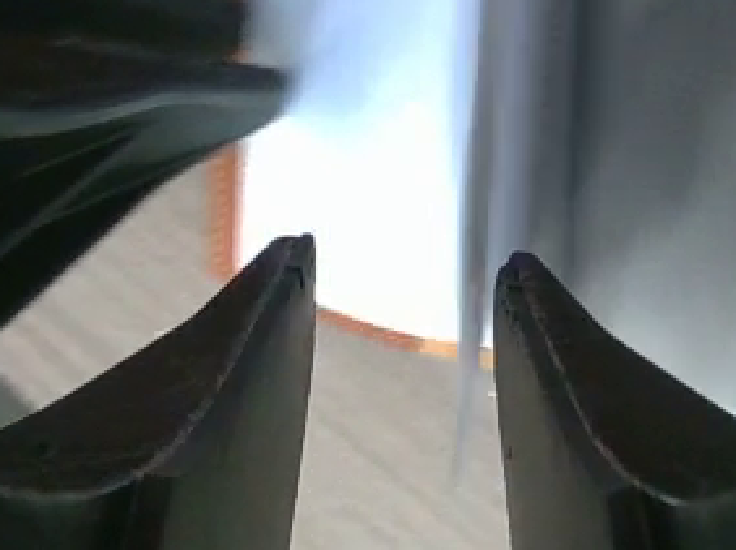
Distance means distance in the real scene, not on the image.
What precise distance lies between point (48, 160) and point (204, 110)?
0.031 metres

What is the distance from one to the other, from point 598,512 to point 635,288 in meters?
0.134

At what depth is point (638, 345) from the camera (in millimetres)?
196

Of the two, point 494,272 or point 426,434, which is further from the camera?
point 426,434

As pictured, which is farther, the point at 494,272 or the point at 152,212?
the point at 152,212

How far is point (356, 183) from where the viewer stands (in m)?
0.208

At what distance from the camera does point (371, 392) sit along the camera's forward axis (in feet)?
0.781

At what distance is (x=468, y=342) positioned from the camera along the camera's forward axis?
0.212 metres

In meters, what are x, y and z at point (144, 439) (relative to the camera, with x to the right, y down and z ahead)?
(-0.017, 0.012, 0.080)

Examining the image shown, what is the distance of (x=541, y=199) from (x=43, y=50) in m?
0.093

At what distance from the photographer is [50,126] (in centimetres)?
14.5

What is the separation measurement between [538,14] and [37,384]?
192 millimetres

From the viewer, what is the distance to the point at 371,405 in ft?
0.785

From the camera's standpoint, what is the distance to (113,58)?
0.161 m

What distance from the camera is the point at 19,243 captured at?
0.606ft

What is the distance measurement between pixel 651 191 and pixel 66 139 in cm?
10.2

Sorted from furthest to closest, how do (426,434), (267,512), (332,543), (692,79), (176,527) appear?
(332,543), (426,434), (692,79), (267,512), (176,527)

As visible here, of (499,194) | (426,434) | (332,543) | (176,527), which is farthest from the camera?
(332,543)

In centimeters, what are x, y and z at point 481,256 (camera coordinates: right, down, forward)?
(2.2, -0.4, 20.0)

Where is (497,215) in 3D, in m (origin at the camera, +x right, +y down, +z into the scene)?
(0.025, -0.012, 0.195)

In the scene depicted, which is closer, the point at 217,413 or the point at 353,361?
the point at 217,413

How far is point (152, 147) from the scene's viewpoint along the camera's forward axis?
0.616ft

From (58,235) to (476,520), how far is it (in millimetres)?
111
